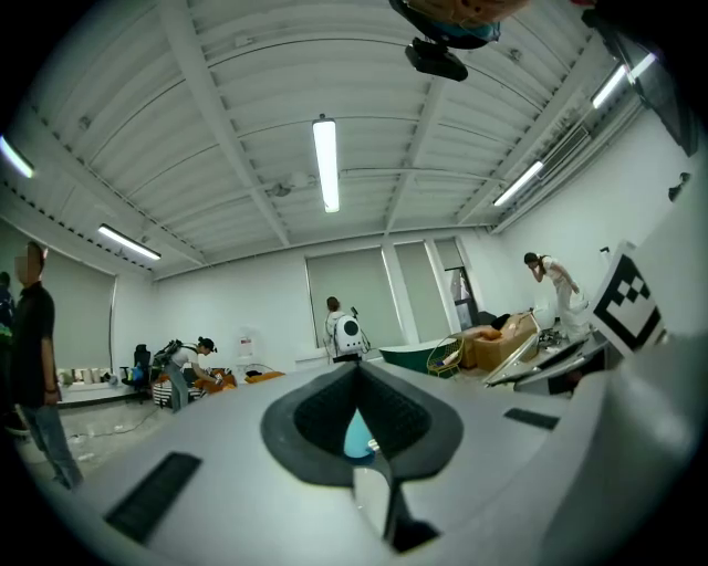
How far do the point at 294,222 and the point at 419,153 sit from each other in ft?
6.780

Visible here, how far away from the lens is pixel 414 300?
3.038 metres

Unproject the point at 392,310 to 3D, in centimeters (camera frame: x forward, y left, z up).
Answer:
(299.9, -67.1, -52.4)

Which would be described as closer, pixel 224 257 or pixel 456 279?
pixel 224 257

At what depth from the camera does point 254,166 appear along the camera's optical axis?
4.726 feet

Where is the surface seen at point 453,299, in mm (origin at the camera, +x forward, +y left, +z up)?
(3004, -1912, -343)

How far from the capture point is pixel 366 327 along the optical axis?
2.879 meters

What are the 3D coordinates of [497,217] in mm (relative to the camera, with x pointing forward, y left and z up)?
(3268, -3520, 1606)

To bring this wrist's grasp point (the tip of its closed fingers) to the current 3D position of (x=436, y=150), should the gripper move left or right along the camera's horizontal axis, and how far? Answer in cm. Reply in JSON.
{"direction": "right", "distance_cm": 99.2}

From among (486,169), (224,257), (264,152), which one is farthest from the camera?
(224,257)

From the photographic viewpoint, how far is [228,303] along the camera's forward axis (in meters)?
2.686

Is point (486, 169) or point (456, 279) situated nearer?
point (486, 169)

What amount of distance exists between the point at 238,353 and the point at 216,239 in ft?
6.569

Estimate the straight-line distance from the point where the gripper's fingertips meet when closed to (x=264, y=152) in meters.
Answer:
2.056

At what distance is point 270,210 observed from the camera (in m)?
2.016

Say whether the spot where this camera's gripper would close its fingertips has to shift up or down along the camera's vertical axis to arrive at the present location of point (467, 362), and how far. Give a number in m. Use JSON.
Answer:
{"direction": "down", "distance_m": 1.162}

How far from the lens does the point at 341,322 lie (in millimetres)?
1895

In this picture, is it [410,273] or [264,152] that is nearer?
[264,152]

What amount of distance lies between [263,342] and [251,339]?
0.214m

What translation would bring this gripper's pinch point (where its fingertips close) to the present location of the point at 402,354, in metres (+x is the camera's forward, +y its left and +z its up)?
(1.971, -0.612, -0.919)

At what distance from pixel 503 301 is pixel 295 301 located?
14.310ft

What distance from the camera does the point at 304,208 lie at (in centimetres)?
231.9

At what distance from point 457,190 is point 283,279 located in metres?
3.442

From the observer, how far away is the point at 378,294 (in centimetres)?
306.1

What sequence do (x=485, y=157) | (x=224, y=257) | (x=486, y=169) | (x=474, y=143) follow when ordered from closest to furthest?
(x=474, y=143) < (x=485, y=157) < (x=486, y=169) < (x=224, y=257)

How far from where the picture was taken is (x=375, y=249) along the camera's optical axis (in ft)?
10.862

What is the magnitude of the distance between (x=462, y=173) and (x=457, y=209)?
4.474ft
